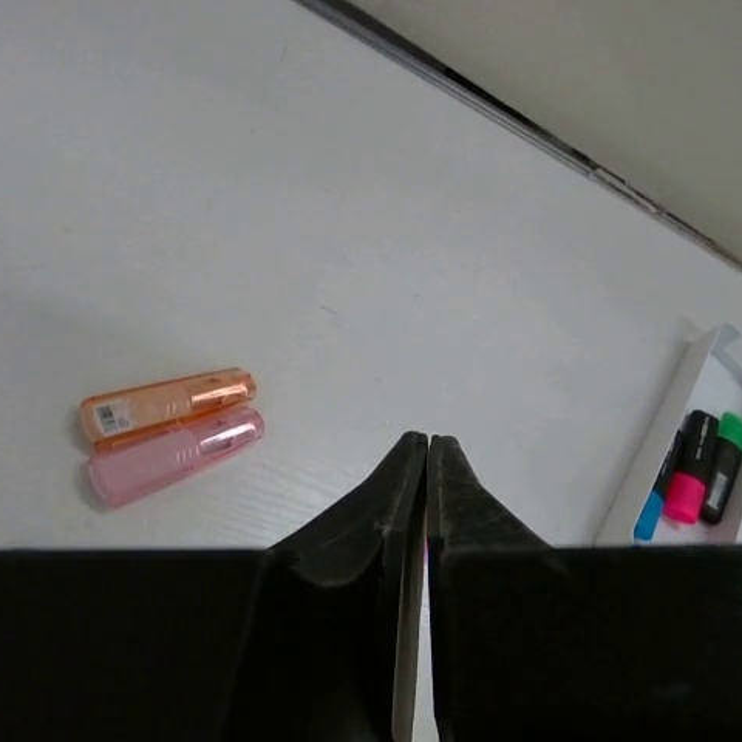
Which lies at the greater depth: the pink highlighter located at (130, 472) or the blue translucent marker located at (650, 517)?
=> the blue translucent marker
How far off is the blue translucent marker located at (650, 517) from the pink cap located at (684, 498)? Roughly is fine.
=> around 40 mm
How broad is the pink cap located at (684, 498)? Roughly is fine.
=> around 26 mm
